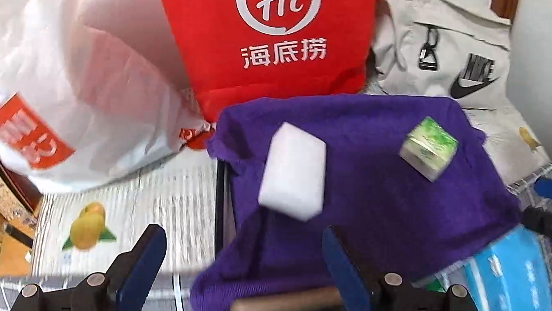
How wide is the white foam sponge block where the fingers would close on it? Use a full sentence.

A grasp on the white foam sponge block requires a jaw opening of about 2.3 inches.

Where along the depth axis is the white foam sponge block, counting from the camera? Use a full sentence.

The estimated depth of the white foam sponge block from the camera is 8.5 inches.

